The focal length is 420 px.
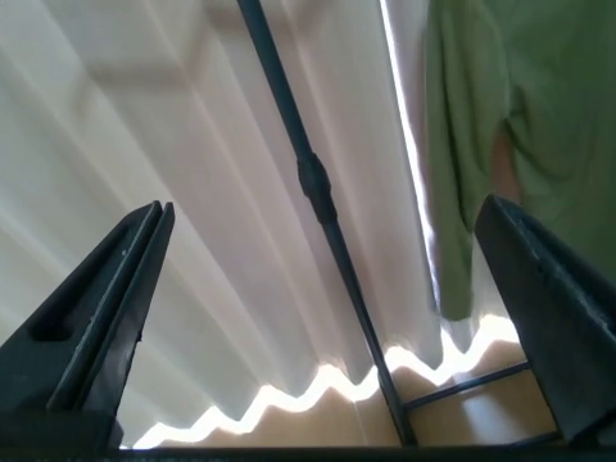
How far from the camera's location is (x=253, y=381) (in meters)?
1.149

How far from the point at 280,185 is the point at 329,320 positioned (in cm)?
40.5

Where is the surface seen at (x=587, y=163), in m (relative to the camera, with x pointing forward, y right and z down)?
(0.529, 0.345, -0.084)

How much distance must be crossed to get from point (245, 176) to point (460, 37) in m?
0.372

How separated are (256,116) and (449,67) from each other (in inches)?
10.50

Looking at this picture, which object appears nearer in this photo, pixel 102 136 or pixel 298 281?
pixel 102 136

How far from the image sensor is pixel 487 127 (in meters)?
0.571

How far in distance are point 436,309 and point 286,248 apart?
1.449 feet

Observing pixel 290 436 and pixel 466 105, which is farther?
pixel 290 436

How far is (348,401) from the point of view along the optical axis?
3.761 ft

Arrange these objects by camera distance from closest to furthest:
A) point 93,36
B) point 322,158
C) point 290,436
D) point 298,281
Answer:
1. point 93,36
2. point 322,158
3. point 298,281
4. point 290,436

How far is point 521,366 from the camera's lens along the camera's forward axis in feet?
3.480

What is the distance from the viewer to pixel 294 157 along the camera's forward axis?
680 mm

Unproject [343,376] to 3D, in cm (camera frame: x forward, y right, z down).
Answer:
(116.2, 9.6, 40.1)

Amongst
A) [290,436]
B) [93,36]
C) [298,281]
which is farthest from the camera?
[290,436]

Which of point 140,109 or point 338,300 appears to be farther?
point 338,300

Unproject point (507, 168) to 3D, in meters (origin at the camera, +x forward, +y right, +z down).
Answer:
(0.597, 0.279, -0.088)

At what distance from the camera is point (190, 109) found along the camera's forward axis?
0.613 m

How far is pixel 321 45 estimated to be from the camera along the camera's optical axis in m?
0.596

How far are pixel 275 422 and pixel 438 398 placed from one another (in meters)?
0.445

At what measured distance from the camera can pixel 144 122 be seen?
59.3 centimetres

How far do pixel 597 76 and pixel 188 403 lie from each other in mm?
1152

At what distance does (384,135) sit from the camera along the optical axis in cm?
68.7
